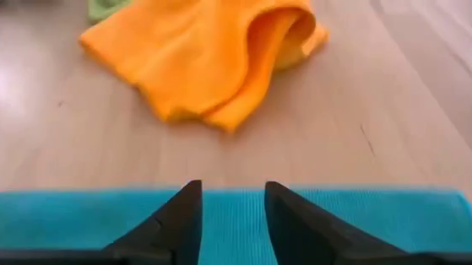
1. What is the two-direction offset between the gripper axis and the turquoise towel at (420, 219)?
right 12.1 centimetres / down 4.3 centimetres
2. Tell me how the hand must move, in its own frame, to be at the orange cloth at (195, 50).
left 2.2 centimetres / up 5.5 centimetres / forward 15.3 centimetres
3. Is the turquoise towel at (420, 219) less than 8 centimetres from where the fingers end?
no
